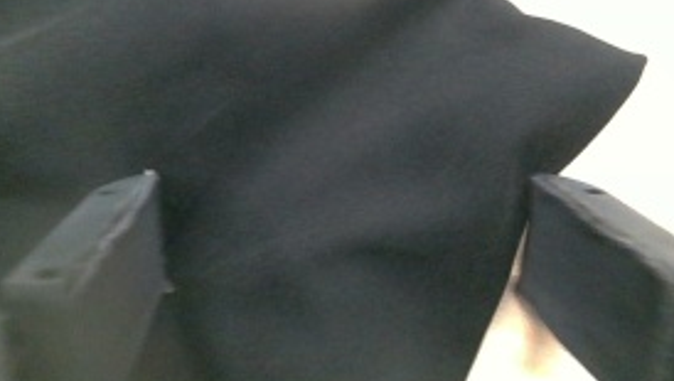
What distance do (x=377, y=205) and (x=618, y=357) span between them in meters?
0.049

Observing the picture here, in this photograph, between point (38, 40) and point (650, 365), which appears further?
point (38, 40)

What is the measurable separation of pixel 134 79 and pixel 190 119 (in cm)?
2.0

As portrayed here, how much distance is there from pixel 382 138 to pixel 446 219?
24 millimetres

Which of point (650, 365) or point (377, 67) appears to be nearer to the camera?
point (650, 365)

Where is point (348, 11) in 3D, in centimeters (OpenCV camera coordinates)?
(0.3, -4.5, 13.3)

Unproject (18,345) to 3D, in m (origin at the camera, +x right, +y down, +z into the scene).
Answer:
(-0.037, 0.018, 0.059)

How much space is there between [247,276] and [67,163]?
5.6cm

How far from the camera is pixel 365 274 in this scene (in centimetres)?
10.4

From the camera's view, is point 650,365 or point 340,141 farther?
point 340,141

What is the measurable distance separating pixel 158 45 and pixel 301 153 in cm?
5.0

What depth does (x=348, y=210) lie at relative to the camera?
0.111 meters

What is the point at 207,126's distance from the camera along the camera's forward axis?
0.129 meters

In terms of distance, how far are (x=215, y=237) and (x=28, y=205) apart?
45mm

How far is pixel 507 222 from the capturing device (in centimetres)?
11.0

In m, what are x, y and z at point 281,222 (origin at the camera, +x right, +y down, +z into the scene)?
(-0.012, 0.007, 0.112)

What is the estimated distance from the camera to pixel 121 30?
13.6cm

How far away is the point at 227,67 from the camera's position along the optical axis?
133mm

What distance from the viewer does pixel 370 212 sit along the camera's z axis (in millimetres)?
110

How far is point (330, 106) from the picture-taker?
127mm

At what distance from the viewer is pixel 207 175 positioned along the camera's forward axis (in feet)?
0.407
